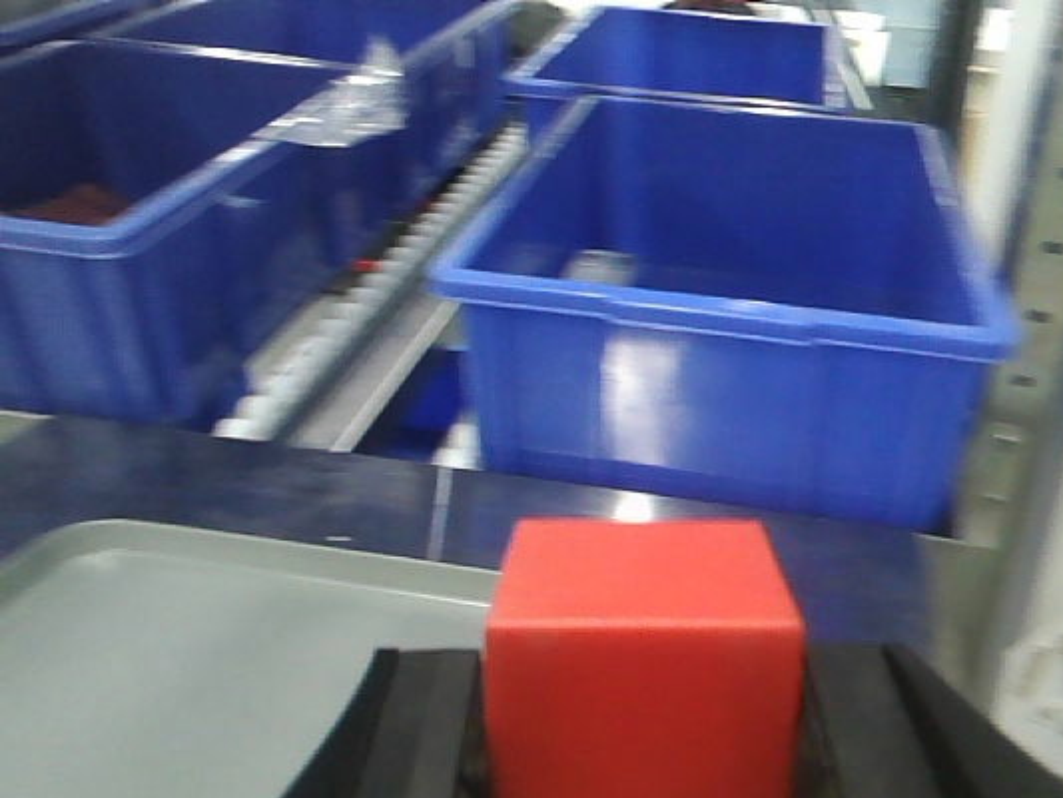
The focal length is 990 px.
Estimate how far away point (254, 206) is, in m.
0.767
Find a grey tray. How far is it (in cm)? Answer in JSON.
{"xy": [180, 679], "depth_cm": 47.9}
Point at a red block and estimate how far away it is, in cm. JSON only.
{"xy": [643, 699], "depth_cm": 11.2}
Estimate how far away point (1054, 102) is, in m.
0.679
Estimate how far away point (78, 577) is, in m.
0.545
